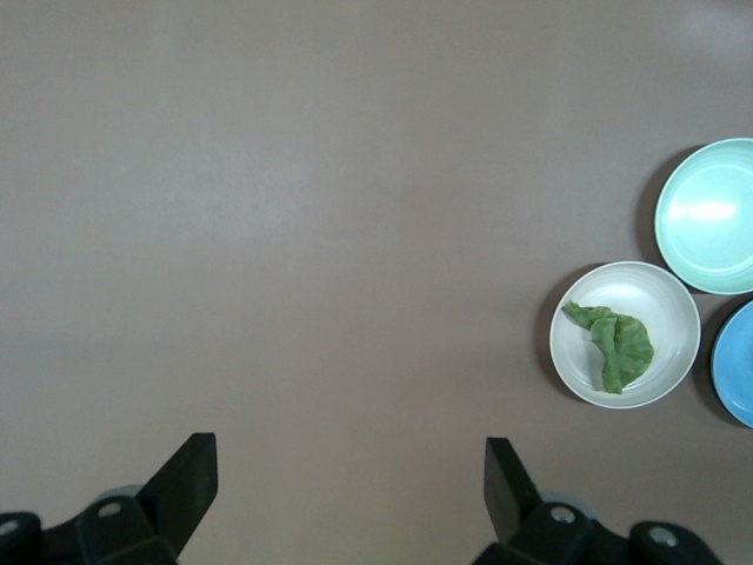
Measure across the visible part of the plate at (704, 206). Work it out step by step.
Physical size ≈ 18.3 cm
Edges: (704, 147), (704, 290)
Apparent size = 290 - 147 = 143 px
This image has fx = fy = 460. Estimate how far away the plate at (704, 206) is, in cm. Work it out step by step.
Depth = focal length * physical size / apparent size = 460 * 18.3 / 143 = 58.9 cm
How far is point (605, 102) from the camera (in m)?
0.591
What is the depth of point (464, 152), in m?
0.601
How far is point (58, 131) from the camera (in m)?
0.608
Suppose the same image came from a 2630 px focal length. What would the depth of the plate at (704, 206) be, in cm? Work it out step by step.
Depth = focal length * physical size / apparent size = 2630 * 18.3 / 143 = 336.6 cm
